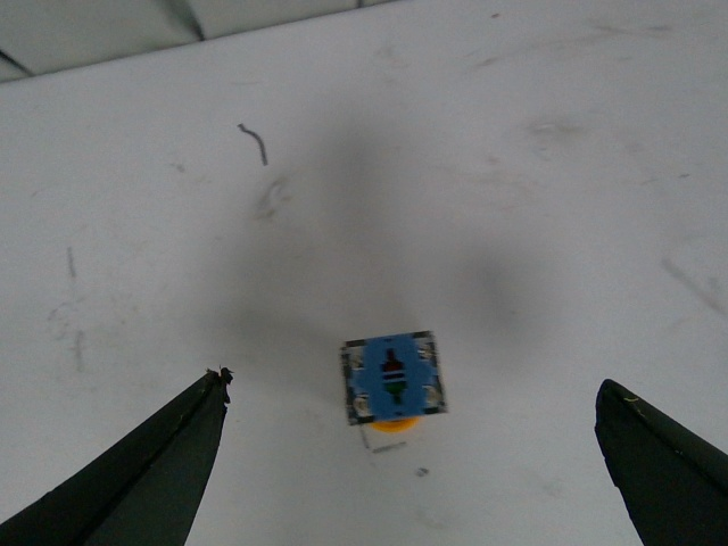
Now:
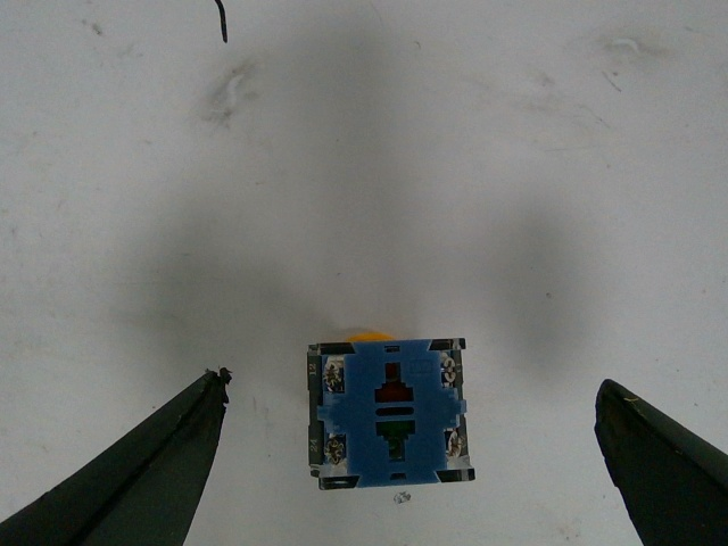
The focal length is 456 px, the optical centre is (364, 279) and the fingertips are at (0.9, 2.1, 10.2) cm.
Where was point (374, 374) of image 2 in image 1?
[379, 356]
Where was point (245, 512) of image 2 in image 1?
[309, 493]
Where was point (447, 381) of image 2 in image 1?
[425, 358]
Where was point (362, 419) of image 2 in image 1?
[375, 381]
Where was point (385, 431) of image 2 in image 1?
[389, 389]
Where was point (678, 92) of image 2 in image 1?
[591, 156]
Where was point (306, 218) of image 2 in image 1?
[331, 277]
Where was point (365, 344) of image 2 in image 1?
[373, 339]
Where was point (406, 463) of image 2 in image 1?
[403, 406]
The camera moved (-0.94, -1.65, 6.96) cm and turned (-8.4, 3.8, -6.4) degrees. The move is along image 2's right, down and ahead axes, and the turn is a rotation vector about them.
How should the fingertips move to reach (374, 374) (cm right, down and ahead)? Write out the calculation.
In image 1: (379, 356)
Lens distortion: small
Without the rotation = (379, 356) rotated by (8.4, -3.8, 6.4) degrees = (344, 288)
Shift in y = 288 - 374 = -86 px
Pixels from centre = 288 - 279 = 9 px
Depth = (focal length * move down - pixels from centre * move ahead) / shift = (456 * (-1.65) - 9 * 6.96) / (-86) = (-752.4 - 62.64) / (-86) = -815.04 / (-86) = 9.5 cm
Right of the camera = (x - centre x) * depth / focal length = (374 - 364) * 9.5 / 456 = 0.2 cm
Down from the camera = (y - centre y) * depth / focal length = (374 - 279) * 9.5 / 456 = 2.0 cm
From the fingertips = (right, down, depth) - fingertips = (0.2, 2.0, 9.5) - (0.9, 2.1, 10.2) = (-0.7, -0.1, -0.7) cm
Between the fingers? yes
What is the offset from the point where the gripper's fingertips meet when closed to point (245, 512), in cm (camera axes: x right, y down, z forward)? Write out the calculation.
In image 1: (309, 493)
Lens distortion: small
Without the rotation = (309, 493) rotated by (8.4, -3.8, 6.4) degrees = (263, 410)
Shift in y = 410 - 512 = -102 px
Pixels from centre = 410 - 279 = 131 px
Depth = (focal length * move down - pixels from centre * move ahead) / shift = (456 * (-1.65) - 131 * 6.96) / (-102) = (-752.4 - 911.76) / (-102) = -1664.16 / (-102) = 16.3 cm
Right of the camera = (x - centre x) * depth / focal length = (245 - 364) * 16.3 / 456 = -4.3 cm
Down from the camera = (y - centre y) * depth / focal length = (512 - 279) * 16.3 / 456 = 8.3 cm
From the fingertips = (right, down, depth) - fingertips = (-4.3, 8.3, 16.3) - (0.9, 2.1, 10.2) = (-5.2, 6.2, 6.1) cm
Between the fingers? no
